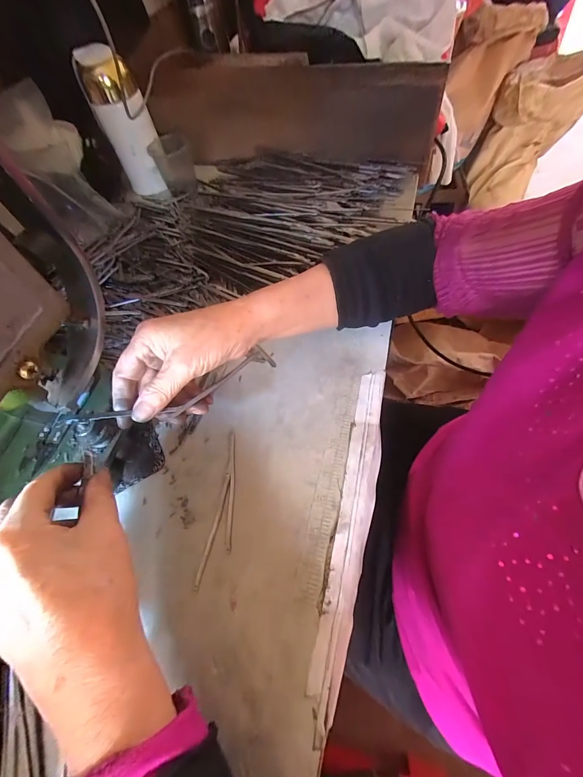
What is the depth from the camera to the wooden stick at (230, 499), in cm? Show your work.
Opposite edges: (233, 432), (229, 553)
True size parallel to the image plane ~ 10.2 cm
Apparent size = sqrt((233 - 229)**2 + (553 - 432)**2) = 121 px
Focal length ~ 330 px
Distance from the camera = focal length * true size / apparent size = 330 * 10.2 / 121 = 27.8 cm
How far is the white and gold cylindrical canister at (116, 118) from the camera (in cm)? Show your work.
Opposite edges: (88, 45), (163, 196)
True size parallel to the image plane ~ 22.9 cm
Apparent size = sqrt((163 - 88)**2 + (196 - 45)**2) = 169 px
Distance from the camera = focal length * true size / apparent size = 330 * 22.9 / 169 = 44.7 cm
